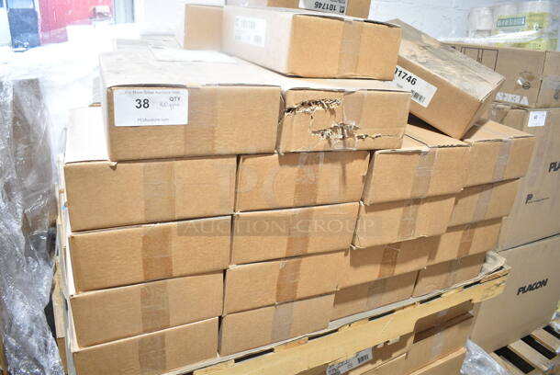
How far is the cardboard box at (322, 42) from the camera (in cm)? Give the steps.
Edges: (221, 35), (399, 50)
Actual span ≈ 42.7 cm
Span in pixels = √((399 - 221)² + (50 - 35)²) = 179 px
Focal length ≈ 420 px
Depth = focal length × actual span / span in pixels = 420 × 42.7 / 179 = 100.2 cm
